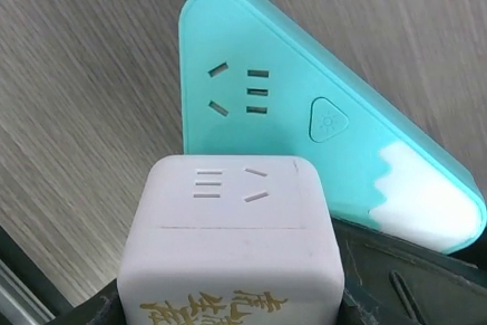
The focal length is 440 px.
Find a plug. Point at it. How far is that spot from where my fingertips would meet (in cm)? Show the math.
Where the fingertips would meet: pixel (237, 279), depth ~ 14.9 cm
Plug: pixel (232, 279), depth ~ 10.7 cm
Forward = object depth - fingertip depth = 10.7 - 14.9 = -4.2 cm
Right of the fingertips ~ 0.0 cm
Down from the fingertips ~ -0.5 cm
Total distance = sqrt(forward**2 + right**2 + down**2) = sqrt((-4.2)**2 + 0.0**2 + (-0.5)**2) = 4.2 cm
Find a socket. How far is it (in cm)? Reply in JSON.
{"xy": [264, 92], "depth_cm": 15.5}
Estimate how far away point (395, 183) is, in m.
0.163
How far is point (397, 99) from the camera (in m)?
0.246
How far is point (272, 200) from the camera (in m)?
0.128
